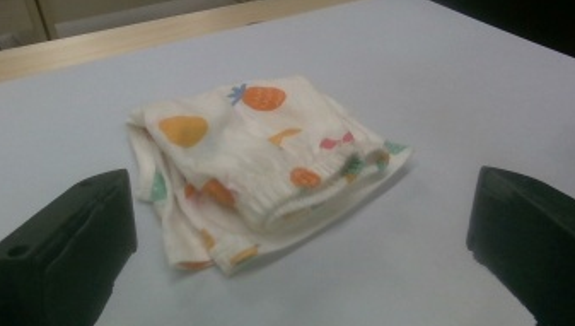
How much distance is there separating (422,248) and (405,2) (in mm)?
415

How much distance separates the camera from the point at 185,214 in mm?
206

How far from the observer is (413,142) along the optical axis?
0.290 m

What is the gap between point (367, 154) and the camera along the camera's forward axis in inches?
9.01

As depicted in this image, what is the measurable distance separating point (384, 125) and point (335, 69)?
0.089 metres

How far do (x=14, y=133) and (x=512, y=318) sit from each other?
1.046 feet

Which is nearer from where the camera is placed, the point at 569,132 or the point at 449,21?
the point at 569,132

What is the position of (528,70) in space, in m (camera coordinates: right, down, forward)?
(0.255, -0.098, 0.406)

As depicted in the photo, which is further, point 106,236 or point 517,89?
point 517,89

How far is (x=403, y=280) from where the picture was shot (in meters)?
0.201

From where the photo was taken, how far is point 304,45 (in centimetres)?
38.7

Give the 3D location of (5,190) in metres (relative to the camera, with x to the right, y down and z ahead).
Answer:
(-0.165, 0.016, 0.206)

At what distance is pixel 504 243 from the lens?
8.5cm

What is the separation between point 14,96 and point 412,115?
317mm

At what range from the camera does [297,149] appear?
0.752ft

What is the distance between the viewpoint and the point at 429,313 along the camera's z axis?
0.620 feet

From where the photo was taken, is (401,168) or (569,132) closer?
(401,168)

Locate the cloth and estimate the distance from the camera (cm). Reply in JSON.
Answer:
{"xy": [261, 168], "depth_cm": 20.7}
